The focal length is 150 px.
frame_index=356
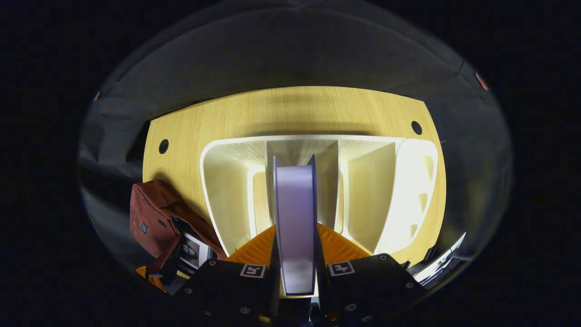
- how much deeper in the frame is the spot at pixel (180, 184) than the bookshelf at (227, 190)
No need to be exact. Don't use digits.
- Eleven centimetres.
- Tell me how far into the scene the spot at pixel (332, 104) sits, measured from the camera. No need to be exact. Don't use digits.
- Thirty-six centimetres.
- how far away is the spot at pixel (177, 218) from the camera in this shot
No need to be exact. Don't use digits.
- Twenty-five centimetres.
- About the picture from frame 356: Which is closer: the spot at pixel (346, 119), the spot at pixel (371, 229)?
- The spot at pixel (371, 229).
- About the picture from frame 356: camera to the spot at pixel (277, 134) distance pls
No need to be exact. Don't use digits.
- Thirty-five centimetres.
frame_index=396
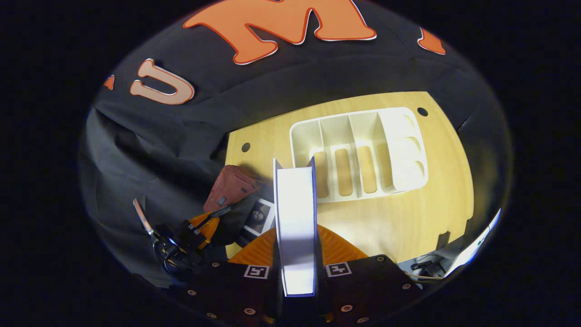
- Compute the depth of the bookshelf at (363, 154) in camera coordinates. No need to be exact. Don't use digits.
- Forty-six centimetres.
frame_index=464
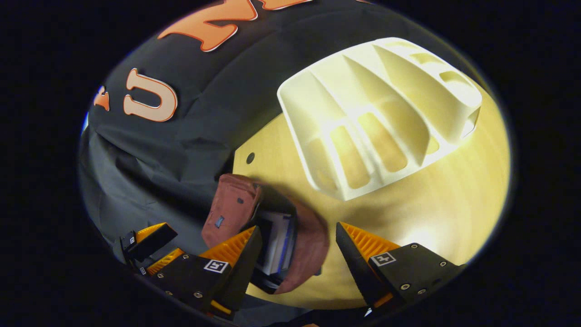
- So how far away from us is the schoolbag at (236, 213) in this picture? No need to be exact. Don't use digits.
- Thirty-three centimetres.
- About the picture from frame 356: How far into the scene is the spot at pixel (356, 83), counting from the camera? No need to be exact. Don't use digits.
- Thirty-one centimetres.
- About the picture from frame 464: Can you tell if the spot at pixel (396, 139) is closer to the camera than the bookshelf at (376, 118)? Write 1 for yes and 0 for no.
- 1
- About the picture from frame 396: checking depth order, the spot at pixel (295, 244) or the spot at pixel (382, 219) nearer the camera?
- The spot at pixel (295, 244).
